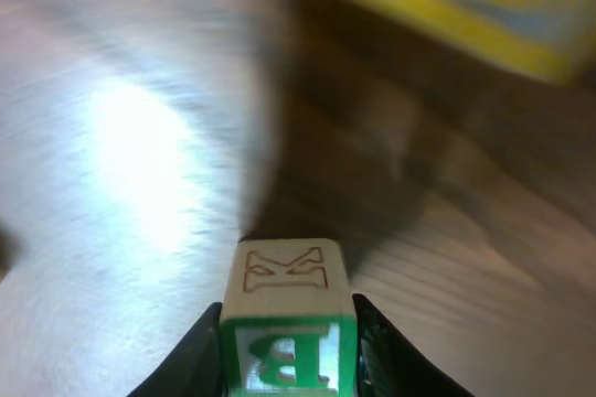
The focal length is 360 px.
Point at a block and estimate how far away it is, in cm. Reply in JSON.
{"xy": [288, 314], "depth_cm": 8.0}
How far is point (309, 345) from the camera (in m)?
0.082
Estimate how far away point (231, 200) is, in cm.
9.6
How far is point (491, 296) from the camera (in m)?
0.119
